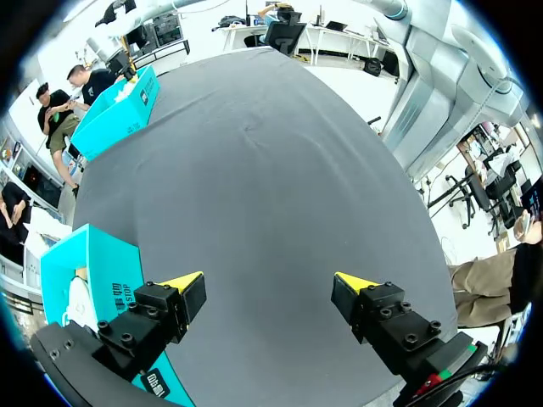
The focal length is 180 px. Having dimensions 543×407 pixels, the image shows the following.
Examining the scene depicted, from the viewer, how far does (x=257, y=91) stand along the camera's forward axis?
1.637ft

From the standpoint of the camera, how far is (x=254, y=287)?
26.9cm

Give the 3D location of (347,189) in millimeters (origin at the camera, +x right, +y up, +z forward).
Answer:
(160, 38, 345)

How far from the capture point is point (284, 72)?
1.884 ft

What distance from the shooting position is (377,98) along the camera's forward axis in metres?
1.850

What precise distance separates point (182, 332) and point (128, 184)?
1.444 feet

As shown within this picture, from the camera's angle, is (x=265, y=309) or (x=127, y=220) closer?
(x=265, y=309)

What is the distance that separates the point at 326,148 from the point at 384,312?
0.390 metres

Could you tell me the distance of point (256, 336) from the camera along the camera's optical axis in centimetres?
23.4

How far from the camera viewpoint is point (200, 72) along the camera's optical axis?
60.3 centimetres

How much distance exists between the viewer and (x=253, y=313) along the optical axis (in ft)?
0.823

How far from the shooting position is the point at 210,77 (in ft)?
1.858

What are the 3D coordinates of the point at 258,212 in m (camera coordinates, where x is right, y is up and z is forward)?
(-0.021, -0.008, 0.323)

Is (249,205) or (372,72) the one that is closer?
(249,205)

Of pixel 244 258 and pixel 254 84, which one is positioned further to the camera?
pixel 254 84

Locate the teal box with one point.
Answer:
(94, 279)

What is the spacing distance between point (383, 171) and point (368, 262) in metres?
0.229
